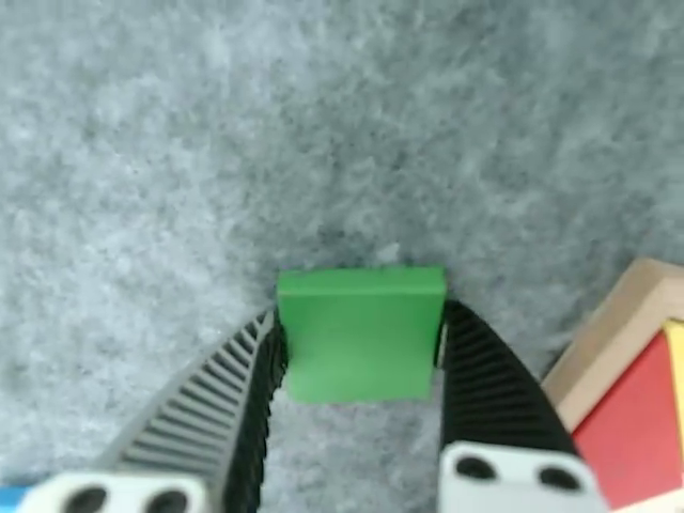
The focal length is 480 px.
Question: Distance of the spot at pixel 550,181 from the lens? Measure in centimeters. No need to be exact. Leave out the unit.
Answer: 10

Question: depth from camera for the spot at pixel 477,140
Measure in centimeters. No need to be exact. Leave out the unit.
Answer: 10

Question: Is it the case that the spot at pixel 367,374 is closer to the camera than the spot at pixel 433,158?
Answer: No.

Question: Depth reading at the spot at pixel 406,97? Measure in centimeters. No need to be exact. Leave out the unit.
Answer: 9

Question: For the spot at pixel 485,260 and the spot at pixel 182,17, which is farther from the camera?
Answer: spot at pixel 485,260

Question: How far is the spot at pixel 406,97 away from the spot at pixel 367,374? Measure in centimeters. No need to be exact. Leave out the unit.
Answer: 7

